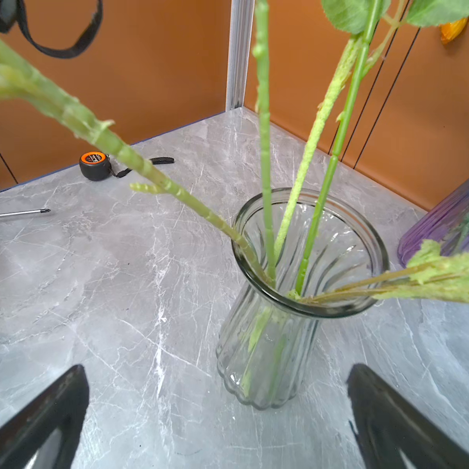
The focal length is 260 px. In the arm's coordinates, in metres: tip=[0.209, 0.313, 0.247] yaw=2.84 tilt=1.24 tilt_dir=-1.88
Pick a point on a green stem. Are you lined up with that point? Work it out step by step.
Green stem: at (348, 56)
Going straight down, the gripper lands at: (207, 456)
Gap right in the picture ≈ 0.077 m
Gap up in the picture ≈ 0.144 m
Picture right, in the arm's axes = (cos(yaw), sin(yaw)) = (cos(2.84), sin(2.84)) = (-0.955, 0.297)
Picture up, in the arm's axes = (-sin(yaw), cos(yaw)) = (-0.297, -0.955)
Move = gap right · picture right + gap up · picture up = 0.077 · (-0.955, 0.297) + 0.144 · (-0.297, -0.955) = (-0.116, -0.115) m
New position = tip + move = (0.209, 0.313) + (-0.116, -0.115) = (0.093, 0.198) m
Distance to move = √((-0.116)² + (-0.115)²) = 0.163 m
Lined up (within 0.02 m)? 0.163 ≥ 0.02, so no
